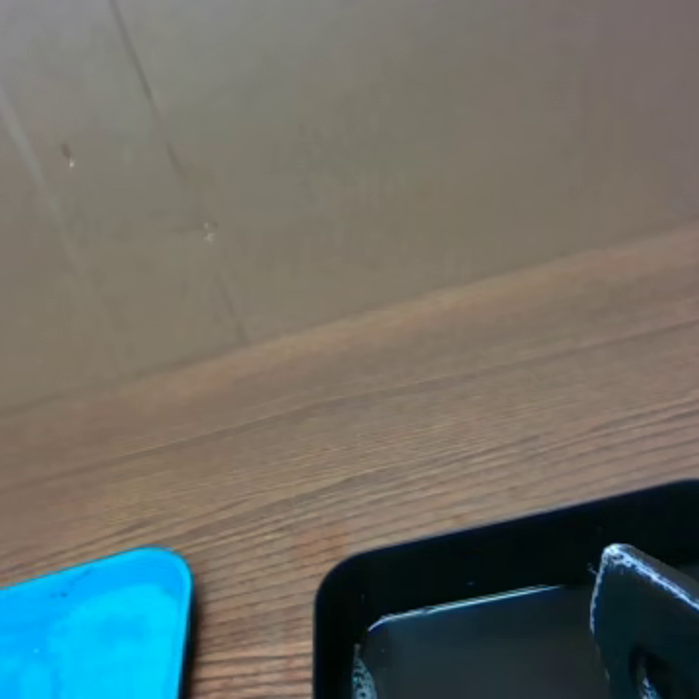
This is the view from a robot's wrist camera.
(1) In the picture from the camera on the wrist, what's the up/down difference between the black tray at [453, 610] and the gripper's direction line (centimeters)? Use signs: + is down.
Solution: +16.0
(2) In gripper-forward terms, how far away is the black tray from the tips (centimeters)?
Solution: 14.2
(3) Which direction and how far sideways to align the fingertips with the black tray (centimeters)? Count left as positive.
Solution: -7.5
